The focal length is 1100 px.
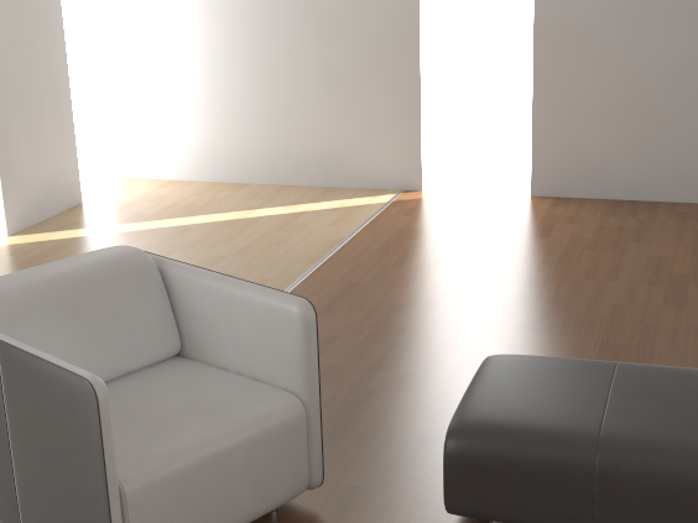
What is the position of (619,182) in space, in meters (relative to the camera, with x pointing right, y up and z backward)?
(1.64, 0.48, -6.70)

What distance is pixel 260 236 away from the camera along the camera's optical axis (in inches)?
244

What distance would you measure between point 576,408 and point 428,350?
141 cm

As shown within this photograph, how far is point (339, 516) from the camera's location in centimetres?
327

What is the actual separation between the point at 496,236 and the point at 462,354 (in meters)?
1.72

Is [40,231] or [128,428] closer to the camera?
[128,428]

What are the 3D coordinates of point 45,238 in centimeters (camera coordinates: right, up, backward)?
(-176, 14, -633)

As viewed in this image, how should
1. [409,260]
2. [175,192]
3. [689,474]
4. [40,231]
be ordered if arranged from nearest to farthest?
1. [689,474]
2. [409,260]
3. [40,231]
4. [175,192]

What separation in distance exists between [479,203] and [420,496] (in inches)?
142

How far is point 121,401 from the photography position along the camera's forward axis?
320 centimetres

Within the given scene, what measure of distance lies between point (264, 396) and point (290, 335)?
193 millimetres

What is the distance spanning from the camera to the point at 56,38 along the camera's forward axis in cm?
672

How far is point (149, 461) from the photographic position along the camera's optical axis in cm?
283

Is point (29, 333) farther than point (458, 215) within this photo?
No

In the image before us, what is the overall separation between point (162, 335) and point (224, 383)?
320 millimetres

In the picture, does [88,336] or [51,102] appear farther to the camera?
[51,102]

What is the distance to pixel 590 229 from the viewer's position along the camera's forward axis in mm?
6129

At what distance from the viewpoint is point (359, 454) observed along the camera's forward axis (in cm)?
364

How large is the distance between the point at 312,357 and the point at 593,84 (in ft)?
13.1

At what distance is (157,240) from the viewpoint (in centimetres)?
620

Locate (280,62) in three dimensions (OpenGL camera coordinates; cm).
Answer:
(-45, 130, -716)

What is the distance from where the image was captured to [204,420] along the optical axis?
9.94 ft

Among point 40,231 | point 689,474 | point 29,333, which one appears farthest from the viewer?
point 40,231
